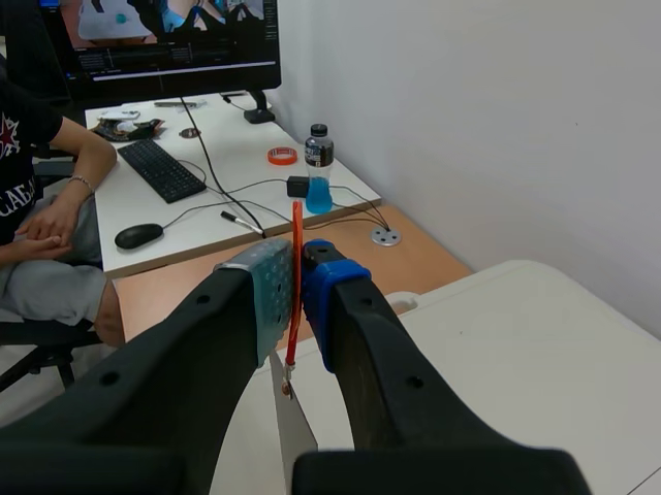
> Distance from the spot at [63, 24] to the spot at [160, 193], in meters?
0.481
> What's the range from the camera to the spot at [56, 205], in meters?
1.012
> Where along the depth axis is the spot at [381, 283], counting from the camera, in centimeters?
85.7
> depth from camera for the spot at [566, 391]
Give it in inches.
16.6
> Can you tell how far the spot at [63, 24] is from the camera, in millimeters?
1005
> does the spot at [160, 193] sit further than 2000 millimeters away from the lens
no
